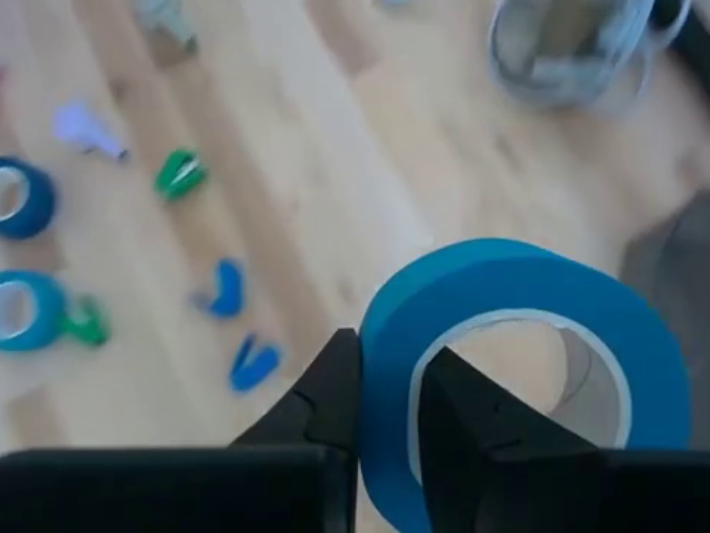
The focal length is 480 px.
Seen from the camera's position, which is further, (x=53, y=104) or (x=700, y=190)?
(x=53, y=104)

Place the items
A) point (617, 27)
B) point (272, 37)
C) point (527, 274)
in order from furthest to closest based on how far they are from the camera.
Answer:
point (272, 37)
point (617, 27)
point (527, 274)

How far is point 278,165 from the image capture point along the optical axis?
37.6 cm

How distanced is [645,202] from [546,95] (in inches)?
4.15

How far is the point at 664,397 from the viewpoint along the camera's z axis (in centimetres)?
9.8

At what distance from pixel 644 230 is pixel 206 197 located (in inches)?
12.85

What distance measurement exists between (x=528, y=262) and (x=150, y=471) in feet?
0.24

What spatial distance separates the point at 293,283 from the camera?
36.1 centimetres

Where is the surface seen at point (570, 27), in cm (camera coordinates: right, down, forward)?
(14.6, -16.2, 33.1)

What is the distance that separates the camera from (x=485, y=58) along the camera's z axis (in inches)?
14.88

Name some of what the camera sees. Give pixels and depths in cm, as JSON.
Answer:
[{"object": "blue tape roll", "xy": [524, 372], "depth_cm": 34.2}]

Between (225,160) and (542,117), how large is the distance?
24.6 cm

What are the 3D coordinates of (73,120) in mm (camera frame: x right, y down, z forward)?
(-211, -109, 353)

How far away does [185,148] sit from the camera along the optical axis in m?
0.38

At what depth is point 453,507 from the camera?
71mm

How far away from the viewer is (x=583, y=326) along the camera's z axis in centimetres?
9.3

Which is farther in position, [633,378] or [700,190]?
[700,190]

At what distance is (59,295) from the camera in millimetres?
364
